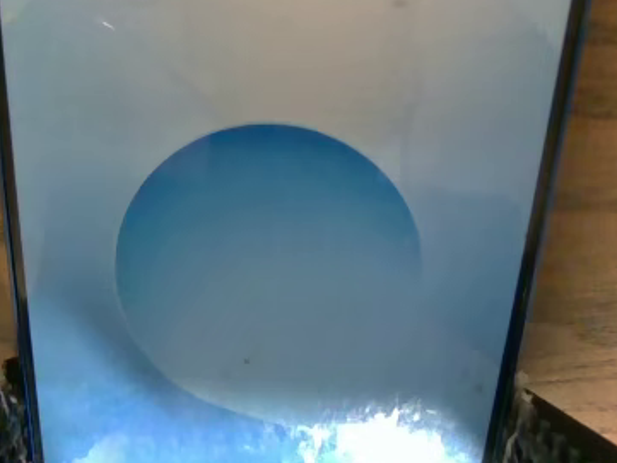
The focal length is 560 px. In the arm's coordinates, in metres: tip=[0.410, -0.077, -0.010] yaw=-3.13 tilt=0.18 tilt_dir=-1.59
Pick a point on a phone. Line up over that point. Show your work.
Phone: at (281, 77)
Going straight down, the gripper lands at: (262, 417)
Offset right in the picture: about 0.003 m
Offset up in the picture: about 0.056 m
Picture right, in the arm's axes = (cos(yaw), sin(yaw)) = (cos(-3.13), sin(-3.13)) = (-1.000, -0.012)
Picture up, in the arm's axes = (-sin(yaw), cos(yaw)) = (0.012, -1.000)
Move = offset right * picture right + offset up * picture up = 0.003 * (-1.000, -0.012) + 0.056 * (0.012, -1.000) = (-0.002, -0.056) m
Goal = tip + move = (0.410, -0.077) + (-0.002, -0.056) = (0.408, -0.133) m
Distance to move = sqrt((-0.002)^2 + (-0.056)^2) = 0.056 m
Lined up already (within 0.02 m)? 0.056 >= 0.02, so no
